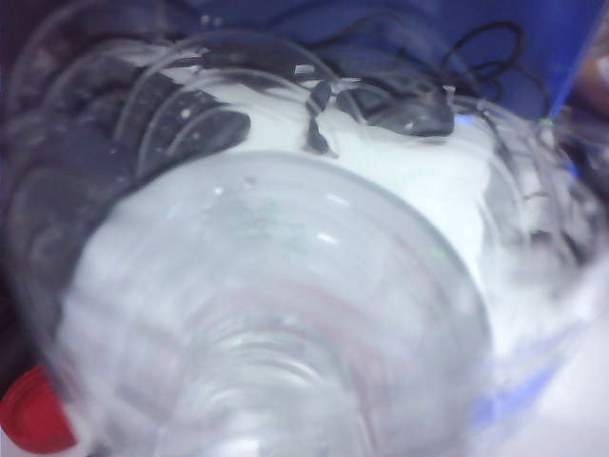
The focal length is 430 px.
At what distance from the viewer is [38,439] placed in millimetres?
147

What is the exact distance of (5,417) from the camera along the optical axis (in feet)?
0.484

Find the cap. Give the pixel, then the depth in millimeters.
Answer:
(33, 423), 149 millimeters

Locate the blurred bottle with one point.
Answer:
(284, 313)
